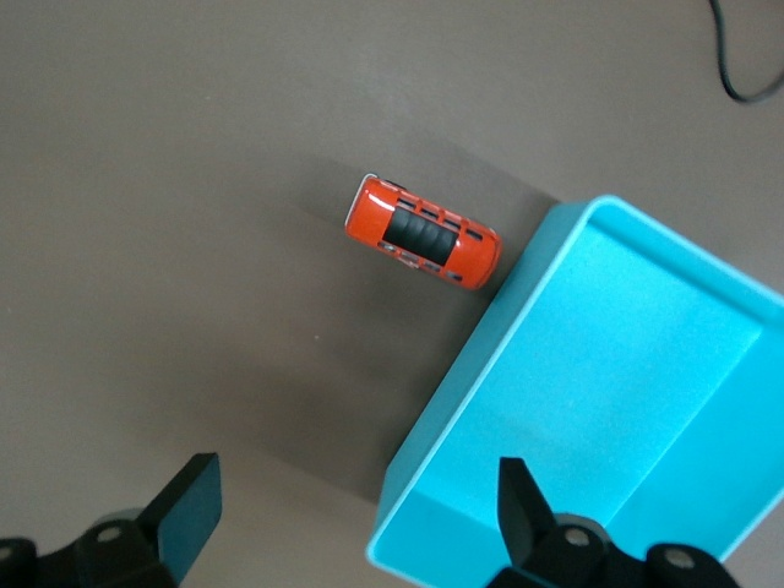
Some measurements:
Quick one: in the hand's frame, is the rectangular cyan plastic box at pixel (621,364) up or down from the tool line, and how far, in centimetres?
3.0 down
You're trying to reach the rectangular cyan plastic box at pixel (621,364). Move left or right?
right
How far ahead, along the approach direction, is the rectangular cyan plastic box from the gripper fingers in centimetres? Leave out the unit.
24.8
